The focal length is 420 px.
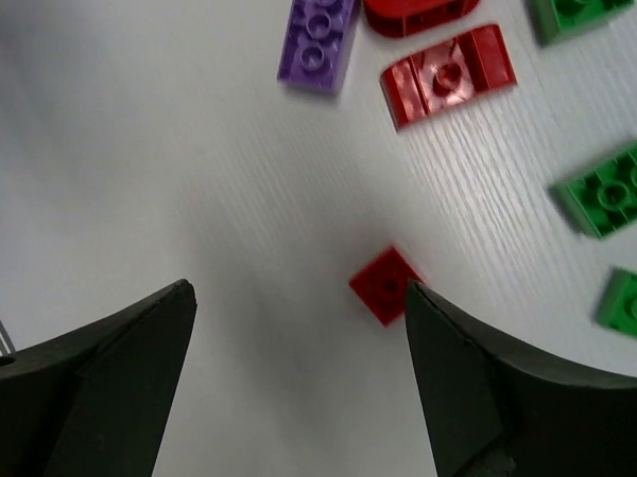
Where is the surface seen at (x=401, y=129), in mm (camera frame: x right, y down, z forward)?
(46, -60, 231)

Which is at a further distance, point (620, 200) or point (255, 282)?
point (255, 282)

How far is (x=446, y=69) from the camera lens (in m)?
0.20

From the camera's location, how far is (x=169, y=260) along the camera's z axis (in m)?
0.27

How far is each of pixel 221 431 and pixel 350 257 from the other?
152 millimetres

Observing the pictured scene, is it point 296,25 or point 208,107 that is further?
point 208,107

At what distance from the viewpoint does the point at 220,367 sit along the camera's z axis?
10.78 inches

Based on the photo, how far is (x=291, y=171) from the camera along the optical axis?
247mm

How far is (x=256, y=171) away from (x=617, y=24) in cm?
20.0

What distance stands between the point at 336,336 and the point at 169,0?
227 millimetres

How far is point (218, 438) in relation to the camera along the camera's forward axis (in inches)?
11.07

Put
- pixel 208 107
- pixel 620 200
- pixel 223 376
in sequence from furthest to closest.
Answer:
pixel 223 376, pixel 208 107, pixel 620 200

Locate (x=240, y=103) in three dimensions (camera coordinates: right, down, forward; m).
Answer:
(-0.046, -0.081, 0.248)

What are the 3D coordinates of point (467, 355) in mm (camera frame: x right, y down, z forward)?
(32, 25, 88)

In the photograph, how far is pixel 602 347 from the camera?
224 millimetres

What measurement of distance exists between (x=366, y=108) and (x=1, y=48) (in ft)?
0.82

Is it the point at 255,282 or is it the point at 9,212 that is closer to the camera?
the point at 255,282

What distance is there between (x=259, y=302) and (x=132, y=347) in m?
0.17

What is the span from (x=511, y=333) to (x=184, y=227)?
20.7 cm

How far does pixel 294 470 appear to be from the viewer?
0.27 metres

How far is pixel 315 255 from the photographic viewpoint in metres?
0.25

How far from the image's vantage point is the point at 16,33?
0.27 metres

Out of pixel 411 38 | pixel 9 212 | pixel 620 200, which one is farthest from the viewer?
pixel 9 212
